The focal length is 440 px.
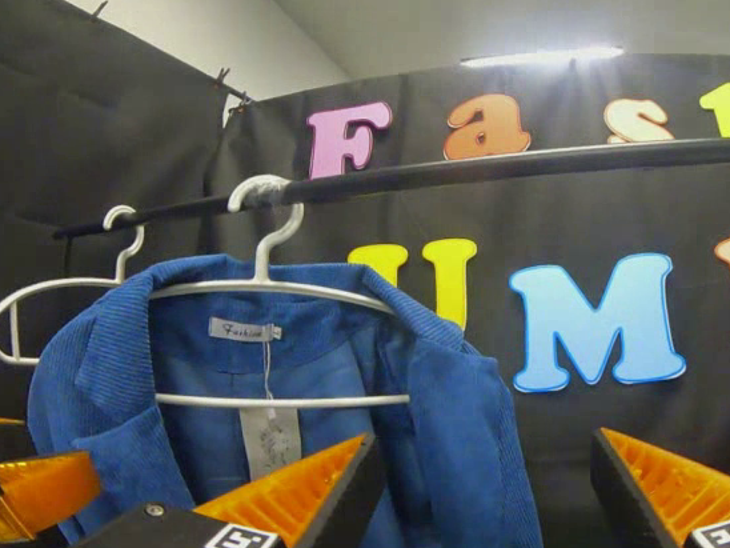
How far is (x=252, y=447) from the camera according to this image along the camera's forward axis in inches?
11.41

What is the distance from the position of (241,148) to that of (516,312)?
98.3 cm

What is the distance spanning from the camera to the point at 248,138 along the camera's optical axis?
4.160 ft

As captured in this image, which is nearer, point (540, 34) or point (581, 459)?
point (581, 459)

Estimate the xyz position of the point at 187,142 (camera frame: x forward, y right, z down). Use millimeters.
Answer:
(1212, -589, -442)

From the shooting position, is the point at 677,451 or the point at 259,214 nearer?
the point at 677,451

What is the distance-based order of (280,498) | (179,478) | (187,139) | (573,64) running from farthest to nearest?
(187,139) > (573,64) > (179,478) > (280,498)

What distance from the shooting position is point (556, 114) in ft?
2.942

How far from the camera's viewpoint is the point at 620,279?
739 millimetres

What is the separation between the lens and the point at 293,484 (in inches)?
4.66

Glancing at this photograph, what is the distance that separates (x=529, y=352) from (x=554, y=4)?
7.854 feet

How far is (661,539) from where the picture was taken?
0.061 m

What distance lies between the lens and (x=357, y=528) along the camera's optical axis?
0.118 m

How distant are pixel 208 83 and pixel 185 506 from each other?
1.462 metres

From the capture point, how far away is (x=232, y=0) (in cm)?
187.6

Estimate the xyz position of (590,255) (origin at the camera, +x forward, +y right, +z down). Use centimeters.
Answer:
(78.2, 45.9, -4.0)

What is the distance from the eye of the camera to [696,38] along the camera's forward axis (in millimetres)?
1716

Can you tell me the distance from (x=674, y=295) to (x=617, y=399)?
0.266 meters

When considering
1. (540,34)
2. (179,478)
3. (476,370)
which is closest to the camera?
(179,478)

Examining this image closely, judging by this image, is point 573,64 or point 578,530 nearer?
point 578,530

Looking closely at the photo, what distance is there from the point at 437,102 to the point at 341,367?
963 millimetres

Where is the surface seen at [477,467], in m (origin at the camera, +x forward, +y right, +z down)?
(0.276, 0.072, 0.162)

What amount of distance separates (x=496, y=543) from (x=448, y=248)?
0.744 metres
